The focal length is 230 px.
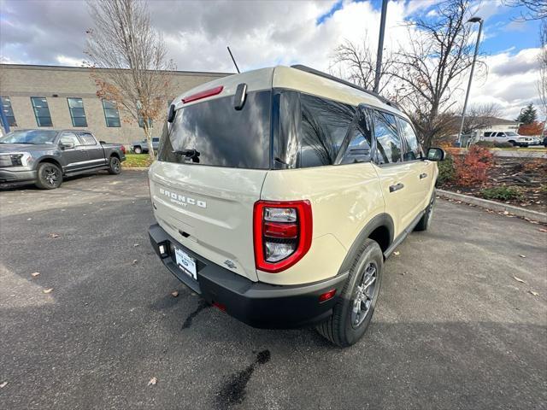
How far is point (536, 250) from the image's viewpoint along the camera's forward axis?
3707 mm

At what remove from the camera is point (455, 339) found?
2055 mm

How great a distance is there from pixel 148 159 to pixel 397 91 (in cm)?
1410

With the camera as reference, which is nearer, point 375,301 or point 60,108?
point 375,301

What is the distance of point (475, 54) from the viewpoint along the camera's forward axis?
29.3ft

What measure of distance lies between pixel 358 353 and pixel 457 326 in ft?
3.58

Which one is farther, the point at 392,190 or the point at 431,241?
the point at 431,241

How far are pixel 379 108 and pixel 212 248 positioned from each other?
85.0 inches

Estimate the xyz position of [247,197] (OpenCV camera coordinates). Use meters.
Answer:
(-0.15, -0.04, 1.34)

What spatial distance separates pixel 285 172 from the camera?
134 centimetres

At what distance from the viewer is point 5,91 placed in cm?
2292

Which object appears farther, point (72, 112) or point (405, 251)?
point (72, 112)

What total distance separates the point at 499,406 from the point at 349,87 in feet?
8.49

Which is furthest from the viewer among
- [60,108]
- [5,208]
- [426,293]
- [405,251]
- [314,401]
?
[60,108]

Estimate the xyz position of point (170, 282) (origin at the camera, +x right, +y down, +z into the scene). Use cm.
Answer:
(-126, 94, 283)

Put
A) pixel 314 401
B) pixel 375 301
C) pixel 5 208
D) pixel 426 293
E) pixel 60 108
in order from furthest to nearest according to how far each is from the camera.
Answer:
pixel 60 108, pixel 5 208, pixel 426 293, pixel 375 301, pixel 314 401

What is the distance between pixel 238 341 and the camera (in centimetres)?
201

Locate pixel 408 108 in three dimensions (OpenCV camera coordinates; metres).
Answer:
(6.07, -4.31, 10.37)

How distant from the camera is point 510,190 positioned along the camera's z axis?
6.19 metres

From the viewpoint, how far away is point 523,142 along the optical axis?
97.4ft

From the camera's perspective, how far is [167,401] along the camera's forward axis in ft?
5.07

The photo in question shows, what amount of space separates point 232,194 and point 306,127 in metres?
0.64

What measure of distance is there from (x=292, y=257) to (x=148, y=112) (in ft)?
47.0
